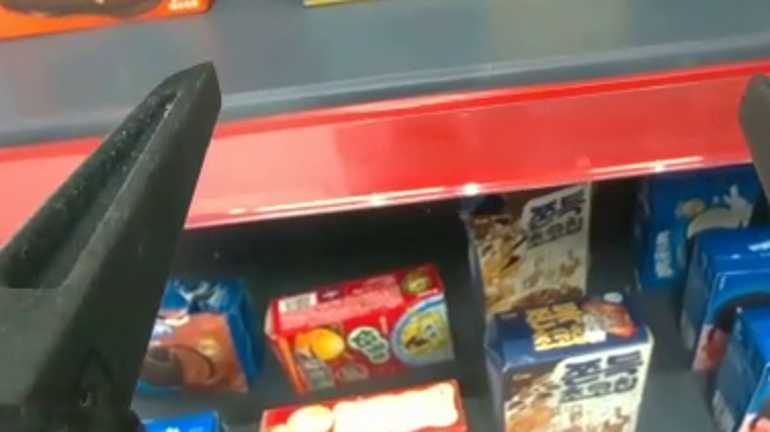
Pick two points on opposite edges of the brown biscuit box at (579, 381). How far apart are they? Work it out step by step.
Actual size ≈ 11.2 cm
Edge pixels: (495, 397), (646, 369)
Size in the image = √((646 - 495)² + (397 - 369)²) = 154 px
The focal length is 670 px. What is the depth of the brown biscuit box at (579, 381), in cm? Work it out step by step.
Depth = focal length · actual size / size in the image = 670 · 11.2 / 154 = 48.7 cm
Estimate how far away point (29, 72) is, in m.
0.30
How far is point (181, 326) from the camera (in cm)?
58.7
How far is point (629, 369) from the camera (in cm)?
48.0
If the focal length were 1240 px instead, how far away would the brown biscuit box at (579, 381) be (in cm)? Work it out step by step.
Depth = focal length · actual size / size in the image = 1240 · 11.2 / 154 = 90.2 cm
